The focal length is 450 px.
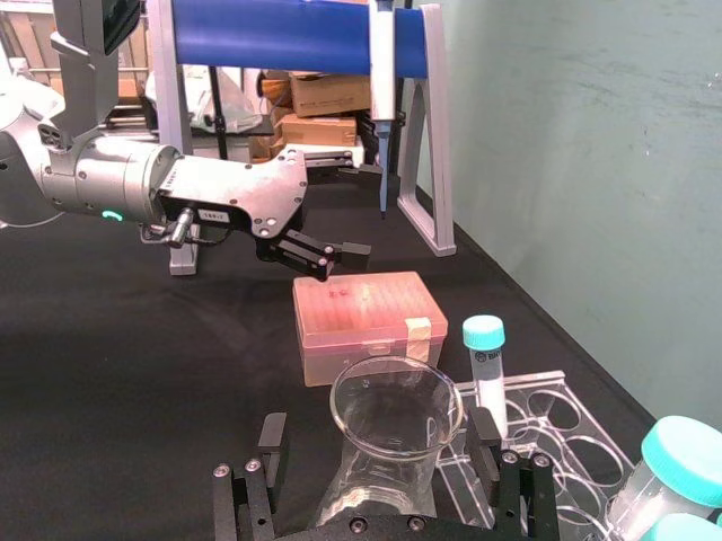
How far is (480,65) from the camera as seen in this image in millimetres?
1224

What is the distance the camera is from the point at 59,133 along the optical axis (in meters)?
0.27

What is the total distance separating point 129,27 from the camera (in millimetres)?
233

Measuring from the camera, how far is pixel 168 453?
29.5 centimetres

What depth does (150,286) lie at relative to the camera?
456mm

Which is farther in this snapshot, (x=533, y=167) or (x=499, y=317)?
(x=533, y=167)

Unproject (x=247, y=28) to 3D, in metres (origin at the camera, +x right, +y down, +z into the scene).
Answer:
(-0.109, -0.238, 0.431)

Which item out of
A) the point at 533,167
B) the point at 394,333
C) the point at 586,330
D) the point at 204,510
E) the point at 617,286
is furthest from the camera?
the point at 533,167

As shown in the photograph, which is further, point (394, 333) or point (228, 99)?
point (228, 99)

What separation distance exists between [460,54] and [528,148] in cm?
45.4

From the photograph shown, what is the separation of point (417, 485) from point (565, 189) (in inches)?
36.68

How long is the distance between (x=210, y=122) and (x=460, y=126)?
0.73 metres

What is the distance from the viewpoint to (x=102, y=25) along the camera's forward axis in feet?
0.68

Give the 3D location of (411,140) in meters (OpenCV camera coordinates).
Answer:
(0.073, -0.185, 0.624)

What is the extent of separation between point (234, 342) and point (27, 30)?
5.754 ft

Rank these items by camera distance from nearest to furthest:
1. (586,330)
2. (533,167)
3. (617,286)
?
(617,286) → (586,330) → (533,167)

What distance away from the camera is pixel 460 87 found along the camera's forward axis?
133.2 cm

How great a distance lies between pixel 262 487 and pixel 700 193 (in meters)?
0.78

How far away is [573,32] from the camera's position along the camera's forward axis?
0.88 metres

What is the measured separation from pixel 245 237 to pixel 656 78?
2.300ft

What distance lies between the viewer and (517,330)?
441 mm

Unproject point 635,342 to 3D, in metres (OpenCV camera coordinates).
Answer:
(0.503, 0.128, 0.801)
